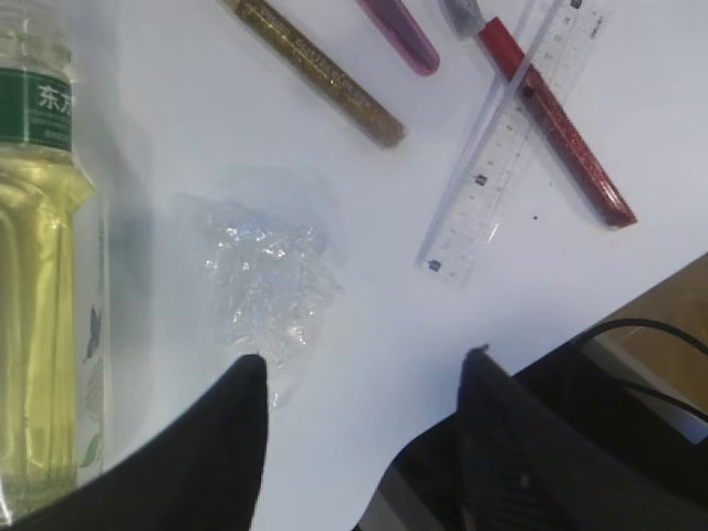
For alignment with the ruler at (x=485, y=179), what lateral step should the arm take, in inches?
Right: 2.5 inches
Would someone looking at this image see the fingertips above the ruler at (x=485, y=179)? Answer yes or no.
No
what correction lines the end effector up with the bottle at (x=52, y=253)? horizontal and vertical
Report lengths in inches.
Left: 4.4 inches, up: 0.0 inches
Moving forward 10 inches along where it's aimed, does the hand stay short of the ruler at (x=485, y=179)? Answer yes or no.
No
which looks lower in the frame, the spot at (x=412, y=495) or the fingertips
The spot at (x=412, y=495)
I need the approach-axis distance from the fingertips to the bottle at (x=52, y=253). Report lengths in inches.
3.2 inches
